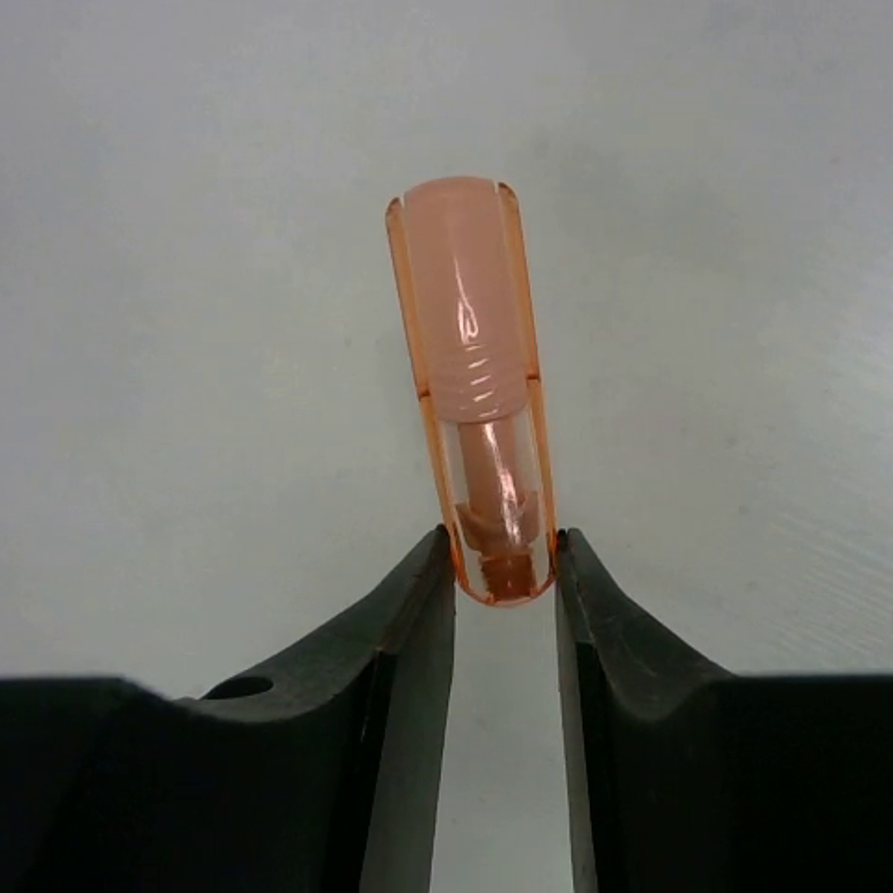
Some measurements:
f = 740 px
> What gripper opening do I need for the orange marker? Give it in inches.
1.0 inches.
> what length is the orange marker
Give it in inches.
3.3 inches.
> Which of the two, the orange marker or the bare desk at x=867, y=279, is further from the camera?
The bare desk.
